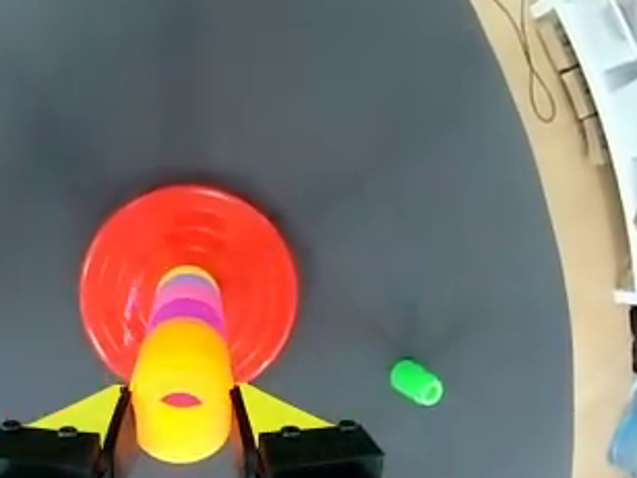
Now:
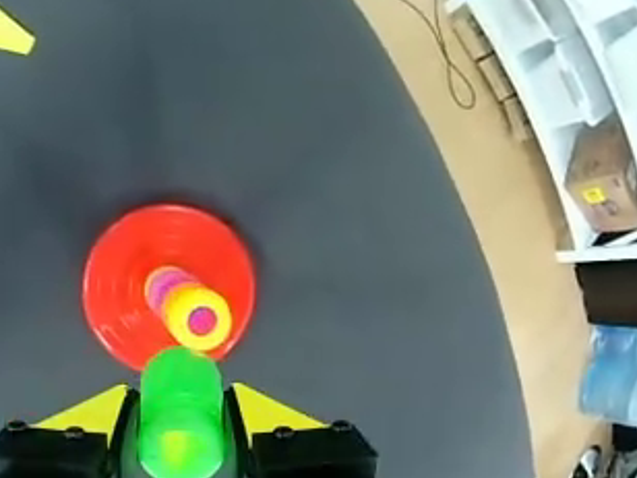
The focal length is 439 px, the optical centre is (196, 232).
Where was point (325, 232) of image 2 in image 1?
[393, 246]
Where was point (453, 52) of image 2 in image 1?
[537, 60]
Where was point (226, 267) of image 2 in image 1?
[263, 270]
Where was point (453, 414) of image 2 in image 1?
[496, 476]
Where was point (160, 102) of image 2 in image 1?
[206, 59]
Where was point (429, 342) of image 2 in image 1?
[489, 392]
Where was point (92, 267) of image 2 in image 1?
[96, 251]
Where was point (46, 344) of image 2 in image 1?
[35, 338]
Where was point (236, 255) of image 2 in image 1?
[278, 257]
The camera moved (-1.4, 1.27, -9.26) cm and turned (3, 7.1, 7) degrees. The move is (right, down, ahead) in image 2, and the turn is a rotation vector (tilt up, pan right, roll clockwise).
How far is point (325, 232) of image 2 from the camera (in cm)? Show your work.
Same point in image 1: (393, 246)
Lens distortion: too large to triangulate
Estimated depth ≈ 45.8 cm
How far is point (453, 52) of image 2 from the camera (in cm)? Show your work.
Same point in image 1: (537, 60)
Lens distortion: too large to triangulate
Estimated depth ≈ 130.2 cm
